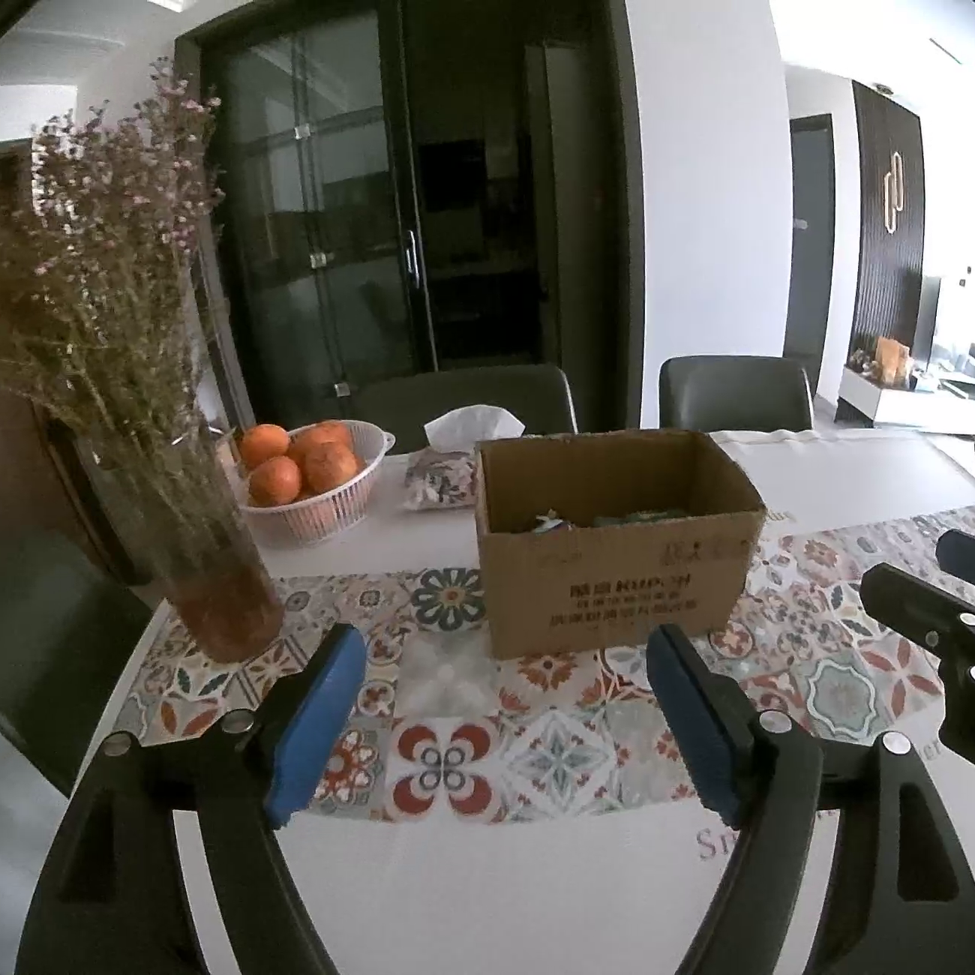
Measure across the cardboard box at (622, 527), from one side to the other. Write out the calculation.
True size ~ 20.7 cm
Edges: (613, 431), (633, 645)
Size in pixels = sqrt((633 - 613)**2 + (645 - 431)**2) = 215 px
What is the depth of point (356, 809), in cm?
29.5
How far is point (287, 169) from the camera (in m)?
1.144
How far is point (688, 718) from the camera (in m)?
0.088
